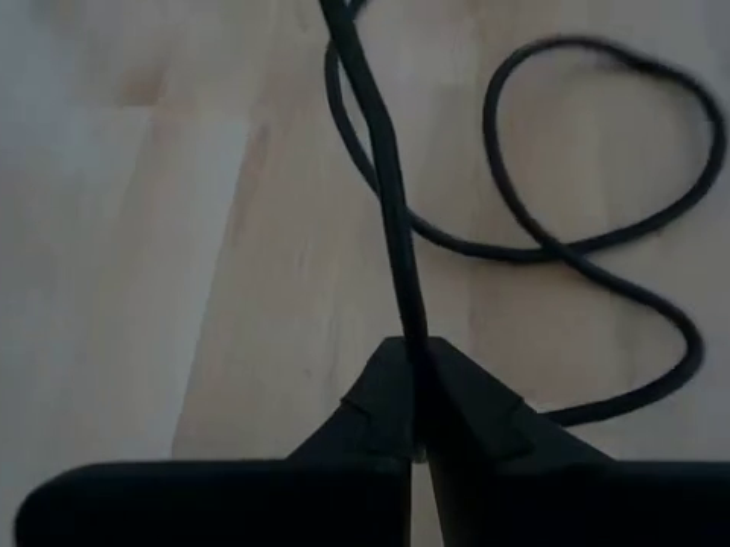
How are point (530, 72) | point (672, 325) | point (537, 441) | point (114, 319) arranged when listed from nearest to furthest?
point (537, 441) < point (672, 325) < point (114, 319) < point (530, 72)

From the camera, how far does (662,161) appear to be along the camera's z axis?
0.524 ft

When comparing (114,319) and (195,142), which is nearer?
(114,319)

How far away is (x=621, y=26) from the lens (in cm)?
18.5

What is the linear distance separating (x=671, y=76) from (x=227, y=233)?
0.165m

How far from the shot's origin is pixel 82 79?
0.692 feet

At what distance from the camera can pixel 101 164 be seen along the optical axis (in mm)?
189

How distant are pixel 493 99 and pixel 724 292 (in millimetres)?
97

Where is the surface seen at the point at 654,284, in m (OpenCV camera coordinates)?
(0.085, 0.003, 0.143)

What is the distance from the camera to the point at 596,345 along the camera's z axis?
138 millimetres

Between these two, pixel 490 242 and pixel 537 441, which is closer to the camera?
pixel 537 441

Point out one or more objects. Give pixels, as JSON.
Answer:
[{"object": "cord", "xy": [566, 252]}]

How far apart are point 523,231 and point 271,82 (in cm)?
11.4

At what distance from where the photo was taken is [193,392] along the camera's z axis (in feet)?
0.481

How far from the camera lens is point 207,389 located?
0.146m

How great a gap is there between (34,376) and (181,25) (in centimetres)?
15.6

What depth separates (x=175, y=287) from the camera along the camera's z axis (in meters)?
0.162

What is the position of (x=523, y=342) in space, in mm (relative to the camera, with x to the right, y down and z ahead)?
(46, 20, 141)
